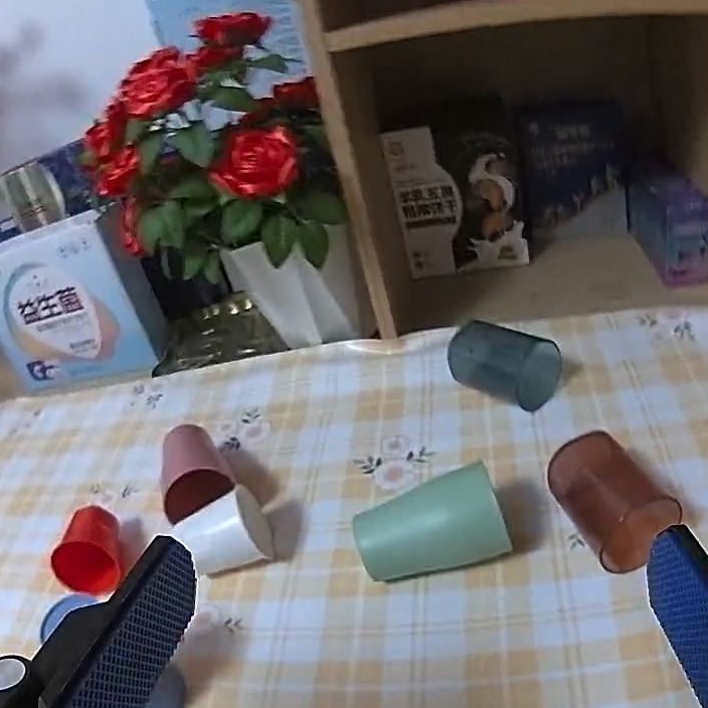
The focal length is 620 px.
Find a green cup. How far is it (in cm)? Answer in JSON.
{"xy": [438, 526], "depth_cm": 43.2}
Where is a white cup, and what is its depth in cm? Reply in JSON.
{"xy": [226, 535], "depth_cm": 46.5}
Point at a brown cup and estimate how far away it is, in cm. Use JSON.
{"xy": [601, 490], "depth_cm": 42.1}
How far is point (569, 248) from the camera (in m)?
0.897
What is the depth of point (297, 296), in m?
0.694
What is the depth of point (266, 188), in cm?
53.3
